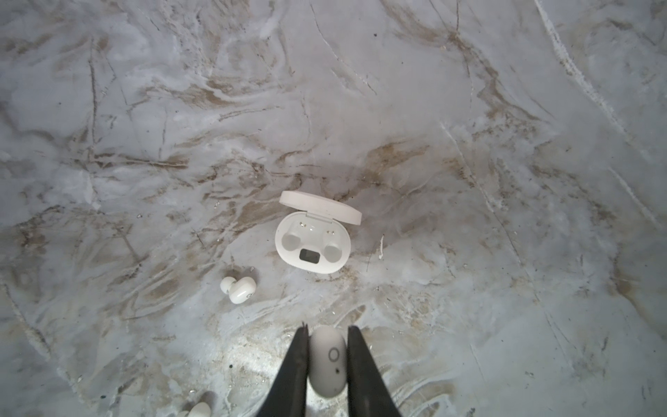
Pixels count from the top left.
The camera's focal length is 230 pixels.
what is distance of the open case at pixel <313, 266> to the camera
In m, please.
0.180

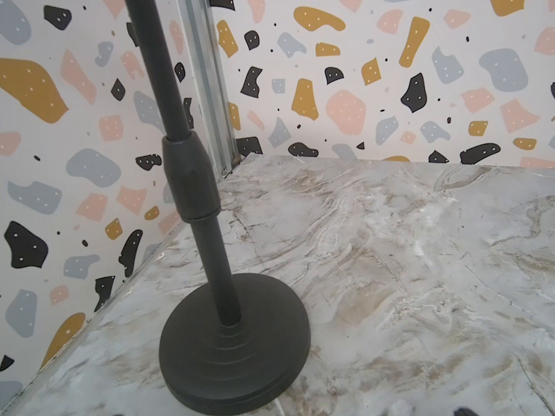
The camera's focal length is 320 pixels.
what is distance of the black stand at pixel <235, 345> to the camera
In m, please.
0.218

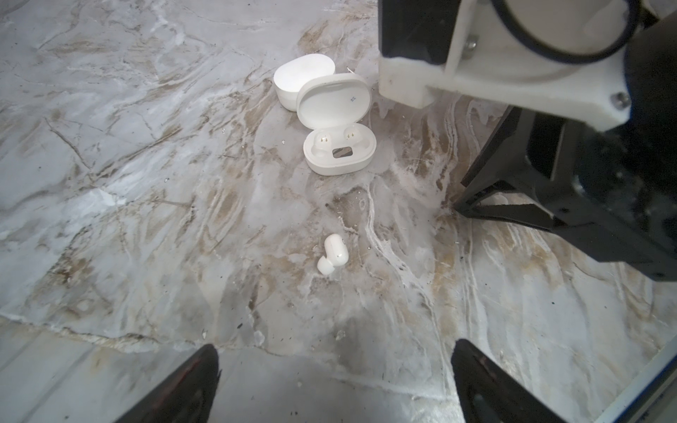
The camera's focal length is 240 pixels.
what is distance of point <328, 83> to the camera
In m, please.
0.173

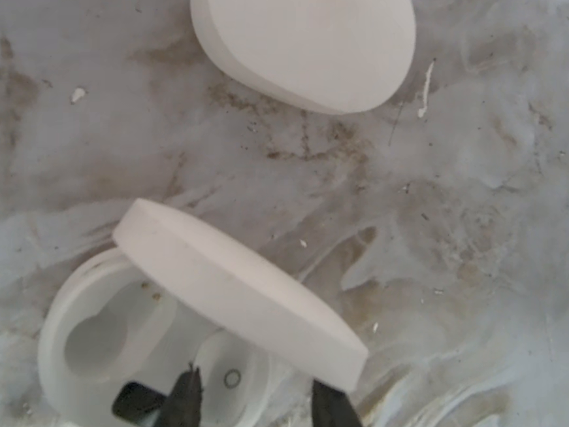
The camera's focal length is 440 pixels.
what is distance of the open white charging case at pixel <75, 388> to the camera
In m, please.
0.101

